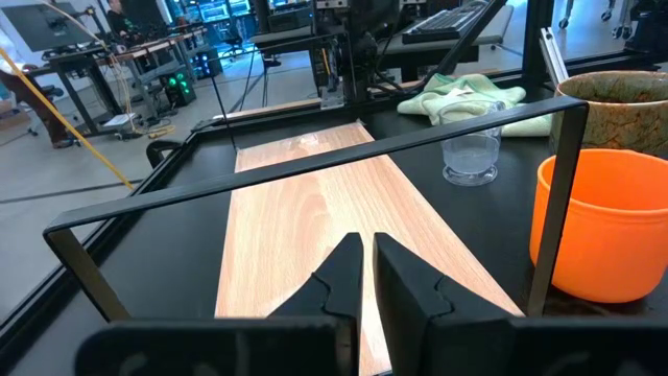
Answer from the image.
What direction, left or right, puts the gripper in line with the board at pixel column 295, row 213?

left

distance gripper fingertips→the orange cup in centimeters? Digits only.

19.9

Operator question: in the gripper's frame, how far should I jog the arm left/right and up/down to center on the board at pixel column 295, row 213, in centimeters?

5.3 left, 8.4 down

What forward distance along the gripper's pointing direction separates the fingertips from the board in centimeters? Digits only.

22.0

